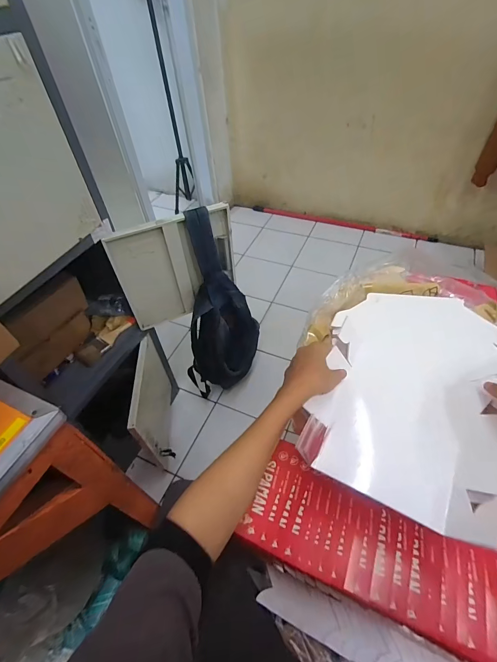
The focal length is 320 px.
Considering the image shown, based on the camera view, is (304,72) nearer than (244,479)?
No

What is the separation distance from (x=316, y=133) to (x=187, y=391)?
146.4cm

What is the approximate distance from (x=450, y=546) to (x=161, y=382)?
863 millimetres

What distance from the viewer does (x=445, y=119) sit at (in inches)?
54.73

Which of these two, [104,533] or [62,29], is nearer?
[104,533]

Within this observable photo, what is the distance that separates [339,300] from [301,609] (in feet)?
1.71

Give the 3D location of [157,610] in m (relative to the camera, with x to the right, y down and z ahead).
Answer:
(-0.070, 0.215, 0.247)

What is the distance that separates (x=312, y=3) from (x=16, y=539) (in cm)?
193.2

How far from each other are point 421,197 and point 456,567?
5.566ft

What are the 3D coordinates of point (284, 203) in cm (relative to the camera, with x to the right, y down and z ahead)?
(21.3, -76.3, 192.3)

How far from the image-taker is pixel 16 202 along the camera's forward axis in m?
0.55

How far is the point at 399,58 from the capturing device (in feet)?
4.42

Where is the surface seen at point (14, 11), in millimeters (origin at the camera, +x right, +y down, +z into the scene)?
(-342, -466, 469)

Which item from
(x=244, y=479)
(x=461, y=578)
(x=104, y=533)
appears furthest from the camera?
(x=104, y=533)

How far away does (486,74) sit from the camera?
1.22m

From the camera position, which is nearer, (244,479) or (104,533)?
(244,479)

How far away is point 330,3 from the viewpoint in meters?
1.31

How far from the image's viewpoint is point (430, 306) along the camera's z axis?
587 mm

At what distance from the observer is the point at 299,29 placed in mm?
1402

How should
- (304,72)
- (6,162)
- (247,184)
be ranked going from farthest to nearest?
(247,184), (304,72), (6,162)

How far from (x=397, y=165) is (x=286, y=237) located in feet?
2.12

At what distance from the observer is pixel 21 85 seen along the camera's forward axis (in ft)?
1.64

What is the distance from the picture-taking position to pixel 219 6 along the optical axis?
138.4cm
